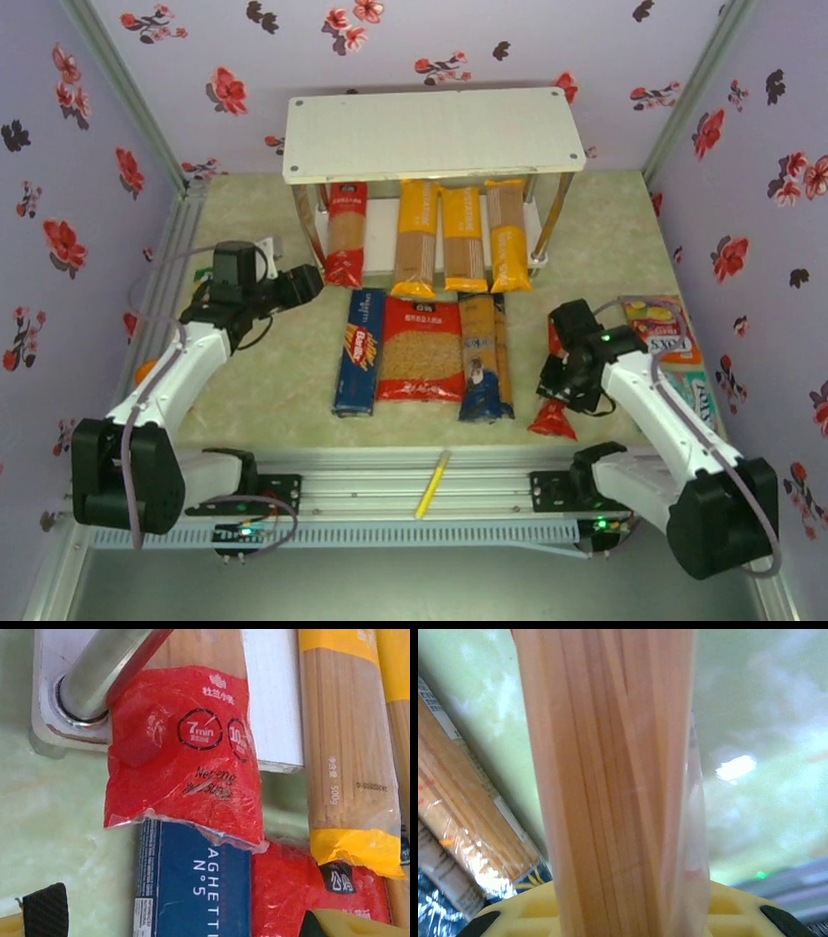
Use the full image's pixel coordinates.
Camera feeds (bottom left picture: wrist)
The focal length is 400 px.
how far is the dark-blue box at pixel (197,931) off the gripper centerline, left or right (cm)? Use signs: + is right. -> 0.6
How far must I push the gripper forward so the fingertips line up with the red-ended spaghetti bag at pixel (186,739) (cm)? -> 9.1
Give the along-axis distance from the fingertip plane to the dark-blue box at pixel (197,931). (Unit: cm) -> 9.0
